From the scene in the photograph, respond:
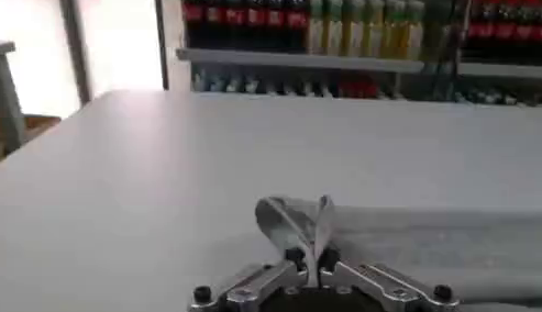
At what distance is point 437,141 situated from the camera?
0.45 m

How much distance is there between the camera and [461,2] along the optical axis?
1.14 m

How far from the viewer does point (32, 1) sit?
6.071ft

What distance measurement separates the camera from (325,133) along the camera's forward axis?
0.46 m

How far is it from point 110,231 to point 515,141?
484mm

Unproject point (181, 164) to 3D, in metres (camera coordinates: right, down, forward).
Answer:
(-0.089, 0.009, 0.371)

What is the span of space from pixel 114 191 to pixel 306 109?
308 millimetres

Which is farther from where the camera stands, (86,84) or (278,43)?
(86,84)

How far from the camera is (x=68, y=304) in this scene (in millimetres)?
207

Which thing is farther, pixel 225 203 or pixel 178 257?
pixel 225 203

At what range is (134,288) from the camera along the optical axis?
0.22m

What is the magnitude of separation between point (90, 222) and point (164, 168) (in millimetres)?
97

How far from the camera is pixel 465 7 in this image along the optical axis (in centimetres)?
111.2

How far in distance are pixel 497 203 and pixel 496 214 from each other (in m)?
0.03

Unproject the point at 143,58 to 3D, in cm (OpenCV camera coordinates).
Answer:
(-66.5, -50.8, 194.4)

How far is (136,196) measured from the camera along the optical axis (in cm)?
31.5

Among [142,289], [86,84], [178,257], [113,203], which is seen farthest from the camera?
[86,84]

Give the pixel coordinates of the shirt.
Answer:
[292,223]
